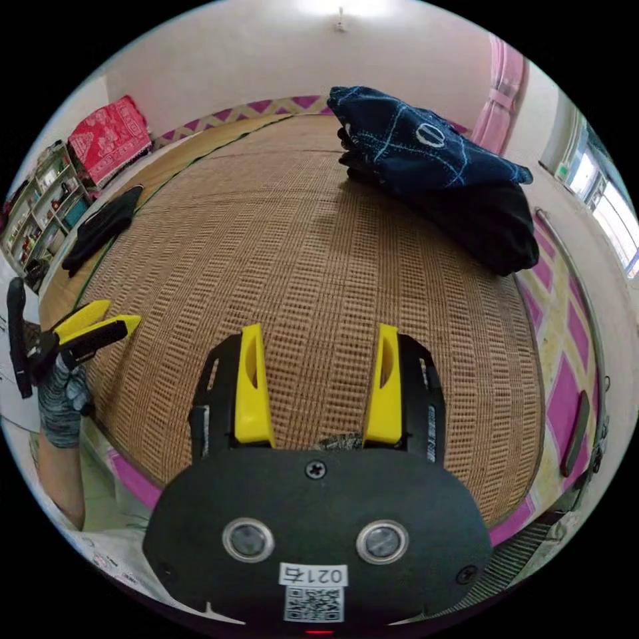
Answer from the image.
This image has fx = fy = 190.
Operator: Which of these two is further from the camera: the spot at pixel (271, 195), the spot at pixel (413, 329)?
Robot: The spot at pixel (271, 195).
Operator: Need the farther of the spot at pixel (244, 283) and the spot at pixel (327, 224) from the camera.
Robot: The spot at pixel (327, 224).
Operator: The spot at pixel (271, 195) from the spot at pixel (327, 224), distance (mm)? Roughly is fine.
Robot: 155 millimeters.
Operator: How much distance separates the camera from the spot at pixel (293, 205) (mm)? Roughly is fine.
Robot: 303 millimeters.
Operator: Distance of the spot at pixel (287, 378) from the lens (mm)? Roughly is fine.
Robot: 189 millimeters.
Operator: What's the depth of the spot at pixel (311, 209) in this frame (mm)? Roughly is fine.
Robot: 297 millimeters.
